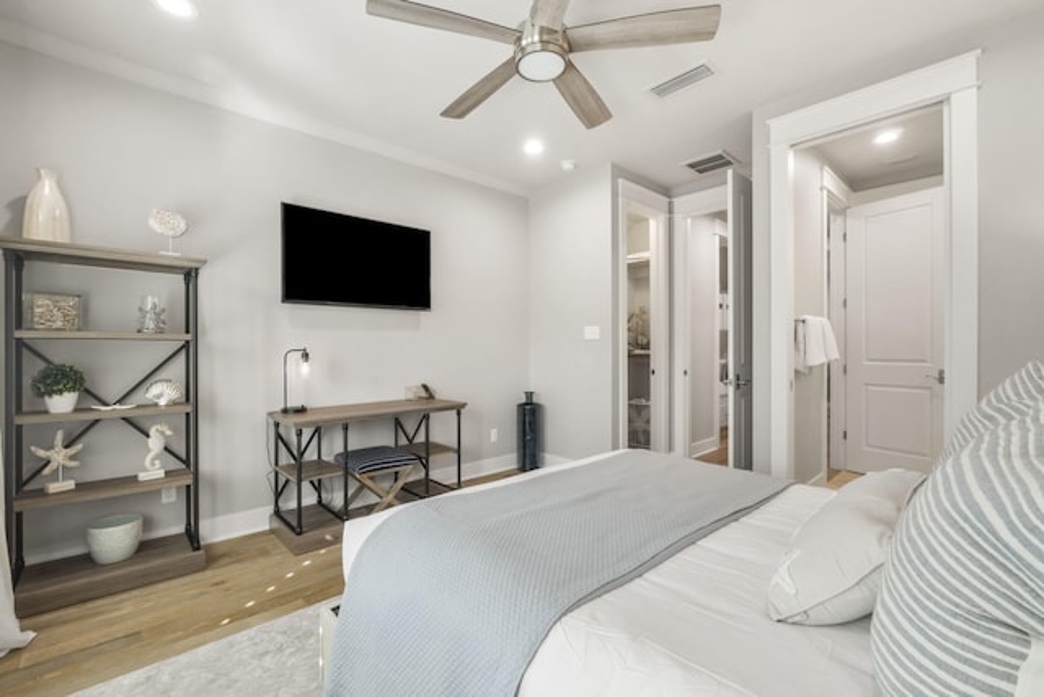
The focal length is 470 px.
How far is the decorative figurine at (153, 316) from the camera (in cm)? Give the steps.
Edges: (152, 295), (152, 333)
True size: about 20.3 cm
Size in pixels = 333 - 295 = 38 px
Depth = focal length * true size / size in pixels = 470 * 20.3 / 38 = 251.1 cm
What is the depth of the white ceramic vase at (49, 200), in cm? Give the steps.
Edges: (45, 168), (45, 241)
True size: about 34.4 cm
Size in pixels = 241 - 168 = 73 px
Depth = focal length * true size / size in pixels = 470 * 34.4 / 73 = 221.5 cm
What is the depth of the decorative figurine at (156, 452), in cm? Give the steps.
Edges: (163, 424), (149, 480)
True size: about 30.9 cm
Size in pixels = sqrt((163 - 149)^2 + (480 - 424)^2) = 58 px
Depth = focal length * true size / size in pixels = 470 * 30.9 / 58 = 250.4 cm
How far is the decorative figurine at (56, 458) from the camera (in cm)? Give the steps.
Edges: (58, 429), (58, 493)
True size: about 30.4 cm
Size in pixels = 493 - 429 = 64 px
Depth = focal length * true size / size in pixels = 470 * 30.4 / 64 = 223.2 cm
